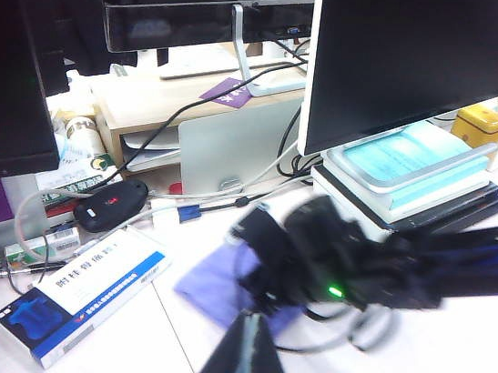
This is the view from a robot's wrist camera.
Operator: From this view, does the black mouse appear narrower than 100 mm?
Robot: Yes
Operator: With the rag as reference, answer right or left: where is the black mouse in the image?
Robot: Left
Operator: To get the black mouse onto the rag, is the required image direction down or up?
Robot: Down
